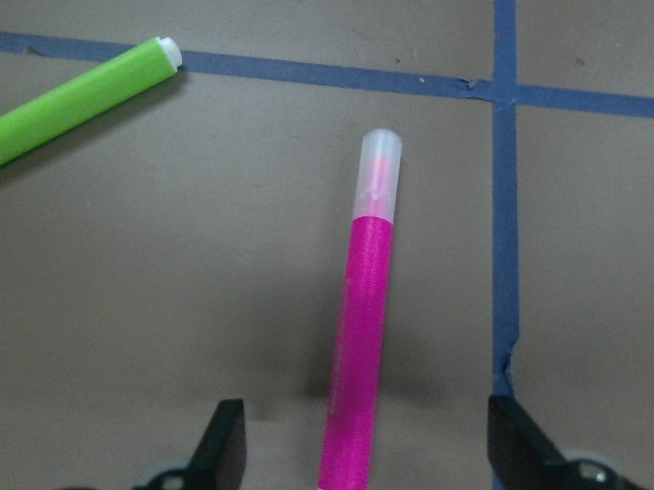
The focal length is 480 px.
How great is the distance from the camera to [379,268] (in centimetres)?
16.9

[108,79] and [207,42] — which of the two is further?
[207,42]

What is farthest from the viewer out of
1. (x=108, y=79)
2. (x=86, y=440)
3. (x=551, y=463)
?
(x=108, y=79)

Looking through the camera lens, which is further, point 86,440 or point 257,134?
point 257,134

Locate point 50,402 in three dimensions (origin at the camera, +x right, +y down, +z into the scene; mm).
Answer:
(-97, 55, 165)

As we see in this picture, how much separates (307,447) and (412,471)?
37 mm

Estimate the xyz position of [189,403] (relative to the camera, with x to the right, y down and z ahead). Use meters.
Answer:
(-0.049, 0.055, 0.166)

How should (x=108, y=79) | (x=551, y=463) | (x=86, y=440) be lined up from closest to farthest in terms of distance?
(x=551, y=463) < (x=86, y=440) < (x=108, y=79)

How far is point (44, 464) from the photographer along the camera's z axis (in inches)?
6.28

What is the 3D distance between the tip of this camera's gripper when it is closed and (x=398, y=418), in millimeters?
14

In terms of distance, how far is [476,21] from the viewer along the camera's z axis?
0.211m

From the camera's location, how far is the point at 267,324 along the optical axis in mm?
174

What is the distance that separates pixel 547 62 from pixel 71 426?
0.236 meters

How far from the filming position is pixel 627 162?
194 millimetres

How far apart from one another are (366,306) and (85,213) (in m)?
0.114

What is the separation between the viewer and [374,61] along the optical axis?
8.06 inches

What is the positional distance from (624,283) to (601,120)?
6.9cm

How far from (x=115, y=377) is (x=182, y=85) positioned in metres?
0.119

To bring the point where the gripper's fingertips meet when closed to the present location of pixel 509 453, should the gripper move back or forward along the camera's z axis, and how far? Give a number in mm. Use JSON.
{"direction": "back", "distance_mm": 29}

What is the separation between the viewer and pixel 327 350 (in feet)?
0.563

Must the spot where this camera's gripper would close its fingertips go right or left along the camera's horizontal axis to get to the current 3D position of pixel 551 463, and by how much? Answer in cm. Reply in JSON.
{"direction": "right", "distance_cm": 4.1}

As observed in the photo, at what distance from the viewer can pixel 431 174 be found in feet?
0.626

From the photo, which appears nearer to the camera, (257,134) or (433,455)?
(433,455)

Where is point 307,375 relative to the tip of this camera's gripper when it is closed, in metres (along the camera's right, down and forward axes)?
(-0.020, -0.011, 0.009)

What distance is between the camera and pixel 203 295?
0.176 metres

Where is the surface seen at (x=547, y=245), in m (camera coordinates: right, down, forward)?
(0.084, 0.000, 0.184)

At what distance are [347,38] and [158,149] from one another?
9.4cm
